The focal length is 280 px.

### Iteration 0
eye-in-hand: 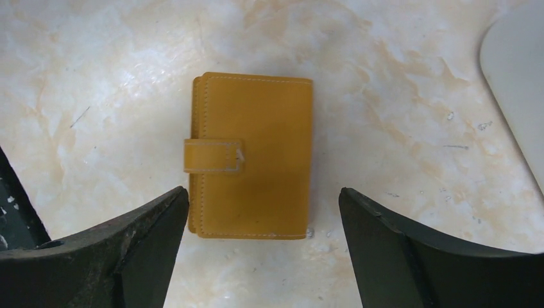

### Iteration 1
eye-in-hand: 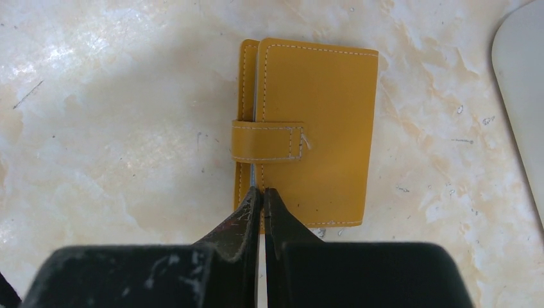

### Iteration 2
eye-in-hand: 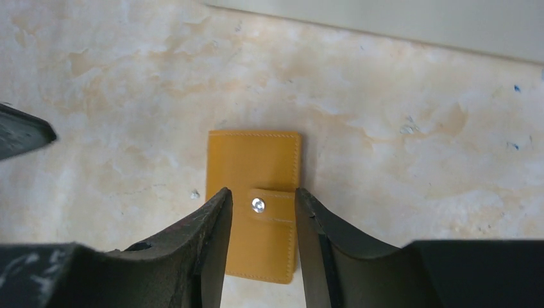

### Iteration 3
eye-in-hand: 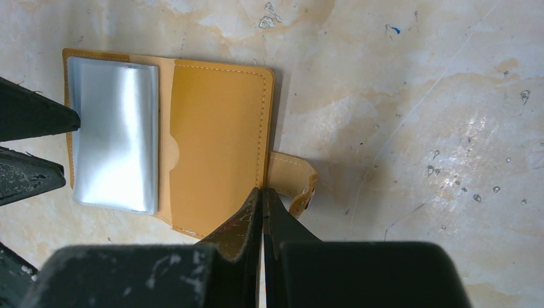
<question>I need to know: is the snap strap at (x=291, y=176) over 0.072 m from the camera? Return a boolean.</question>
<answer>true</answer>
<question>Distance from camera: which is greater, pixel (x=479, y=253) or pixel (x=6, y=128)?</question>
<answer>Pixel (x=6, y=128) is the farther one.</answer>
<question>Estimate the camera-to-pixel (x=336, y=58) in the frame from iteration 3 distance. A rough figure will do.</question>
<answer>0.13 m.</answer>
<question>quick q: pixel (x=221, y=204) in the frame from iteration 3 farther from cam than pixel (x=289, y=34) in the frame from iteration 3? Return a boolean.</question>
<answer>true</answer>
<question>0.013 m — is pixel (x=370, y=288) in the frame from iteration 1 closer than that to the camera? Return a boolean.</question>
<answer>false</answer>
